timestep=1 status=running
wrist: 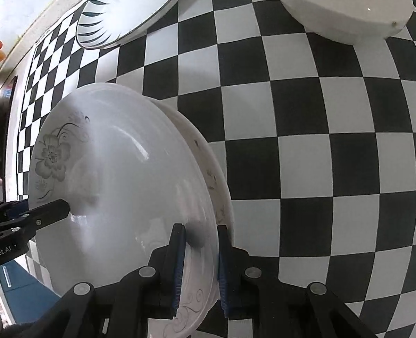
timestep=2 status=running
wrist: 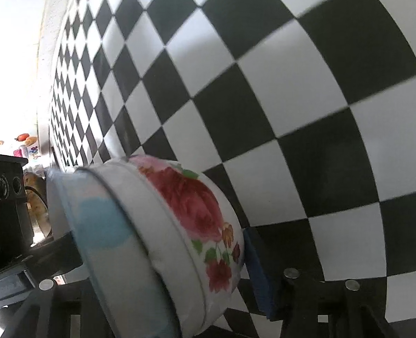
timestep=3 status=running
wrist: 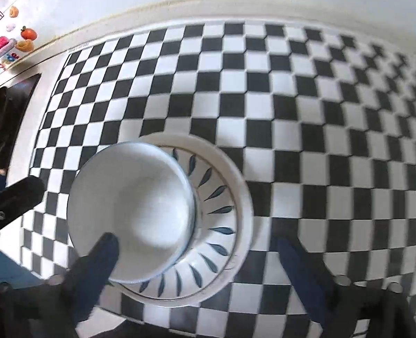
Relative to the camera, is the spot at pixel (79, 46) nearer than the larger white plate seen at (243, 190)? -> No.
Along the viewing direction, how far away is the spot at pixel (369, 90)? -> In camera coordinates, the spot at pixel (369, 90) has a depth of 23.2 cm.
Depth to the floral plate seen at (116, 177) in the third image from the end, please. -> Seen from the camera, the floral plate seen at (116, 177) in the third image from the end lies at a depth of 17.5 cm.
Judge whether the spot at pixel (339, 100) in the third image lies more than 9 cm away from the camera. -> Yes.
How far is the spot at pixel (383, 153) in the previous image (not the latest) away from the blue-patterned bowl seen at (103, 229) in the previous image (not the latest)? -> The distance separating the spot at pixel (383, 153) in the previous image (not the latest) and the blue-patterned bowl seen at (103, 229) in the previous image (not the latest) is roughly 10.5 cm.
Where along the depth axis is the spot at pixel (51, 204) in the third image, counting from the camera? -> Along the camera's viewing axis, the spot at pixel (51, 204) in the third image is 26.9 cm out.
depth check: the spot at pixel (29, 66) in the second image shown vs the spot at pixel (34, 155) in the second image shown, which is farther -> Between the spot at pixel (29, 66) in the second image shown and the spot at pixel (34, 155) in the second image shown, the object deeper in the scene is the spot at pixel (34, 155) in the second image shown.
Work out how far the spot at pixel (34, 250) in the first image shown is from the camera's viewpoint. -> The spot at pixel (34, 250) in the first image shown has a depth from the camera of 29.3 cm.
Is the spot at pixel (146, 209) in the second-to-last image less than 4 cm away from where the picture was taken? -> No.
